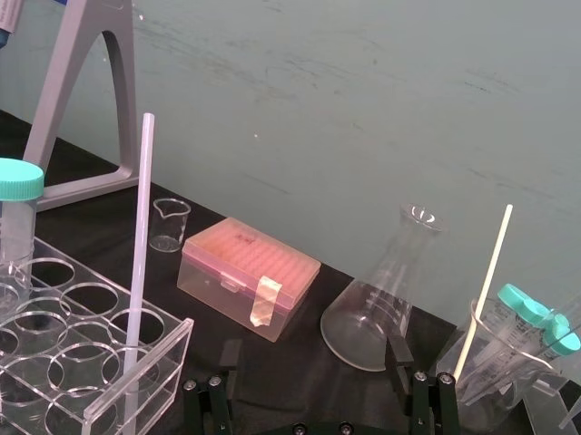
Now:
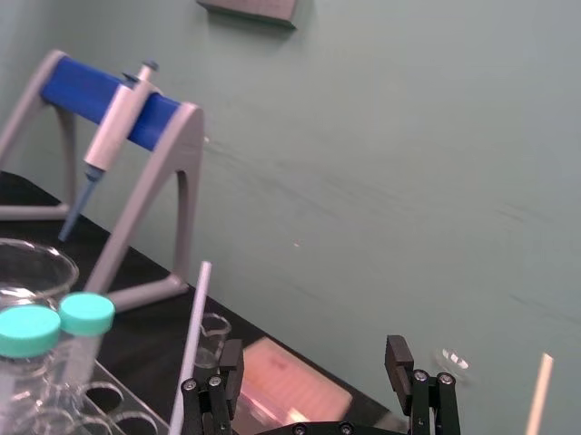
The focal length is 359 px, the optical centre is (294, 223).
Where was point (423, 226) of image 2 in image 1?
[387, 103]
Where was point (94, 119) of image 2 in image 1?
out of view
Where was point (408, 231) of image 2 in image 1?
[371, 111]
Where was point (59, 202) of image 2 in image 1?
out of view
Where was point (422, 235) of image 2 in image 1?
[386, 113]
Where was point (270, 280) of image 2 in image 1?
[232, 175]
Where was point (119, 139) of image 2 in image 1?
out of view
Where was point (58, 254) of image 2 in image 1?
out of view
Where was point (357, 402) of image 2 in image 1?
[326, 274]
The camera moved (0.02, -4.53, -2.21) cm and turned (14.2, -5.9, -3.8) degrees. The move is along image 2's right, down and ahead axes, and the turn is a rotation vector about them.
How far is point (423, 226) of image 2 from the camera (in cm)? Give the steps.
In image 1: (387, 103)
Lens distortion: small
Without the rotation = (387, 103) rotated by (-14.2, 5.9, 3.8) degrees = (427, 201)
Parallax in y = 201 - 226 = -25 px
Pixels from centre = 201 - 223 = -22 px
Depth = (focal length · move down - pixels from centre · move ahead) / parallax = (359 · (-4.53) - (-22) · (-2.21)) / (-25) = (-1626.27 - 48.62) / (-25) = -1674.89 / (-25) = 67.0 cm
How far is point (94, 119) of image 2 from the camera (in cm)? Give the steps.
In image 1: out of view, so can't triangulate
Depth by eye ≈ 48.0 cm
